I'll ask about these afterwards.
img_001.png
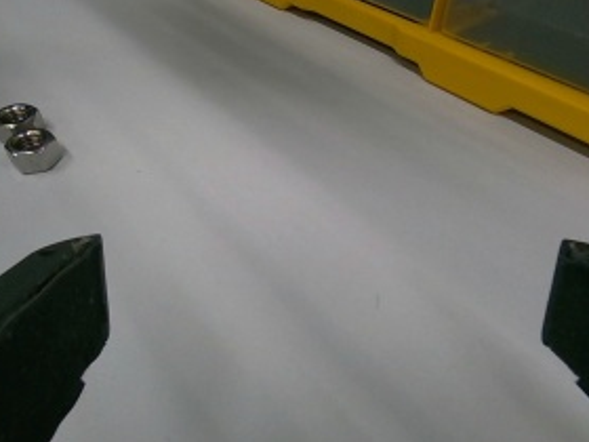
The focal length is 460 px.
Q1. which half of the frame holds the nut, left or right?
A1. left

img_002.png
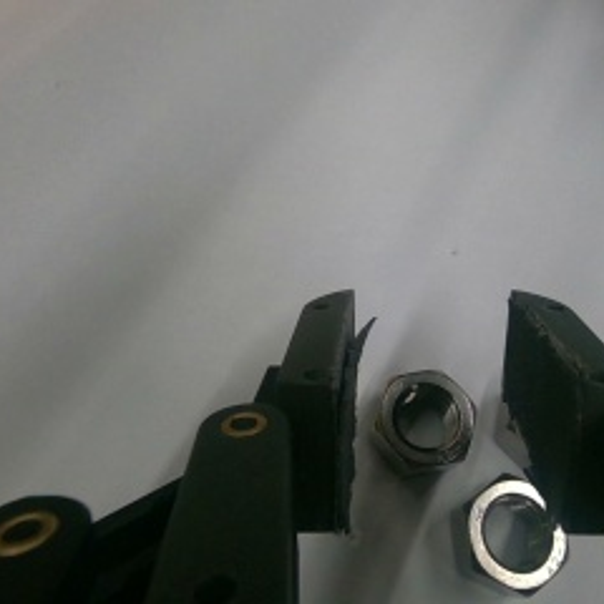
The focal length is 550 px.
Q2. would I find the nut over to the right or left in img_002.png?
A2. right

